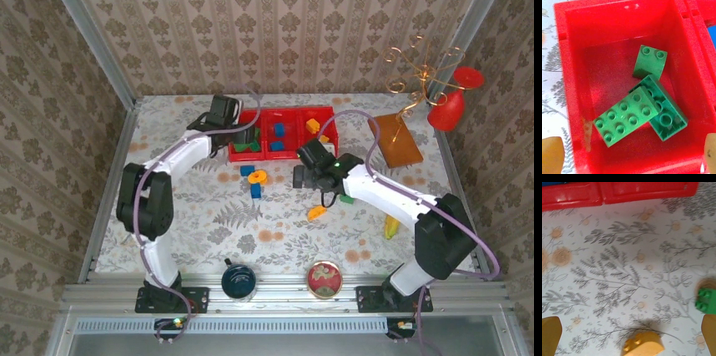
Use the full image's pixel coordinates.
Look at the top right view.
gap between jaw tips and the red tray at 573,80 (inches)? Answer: 3 in
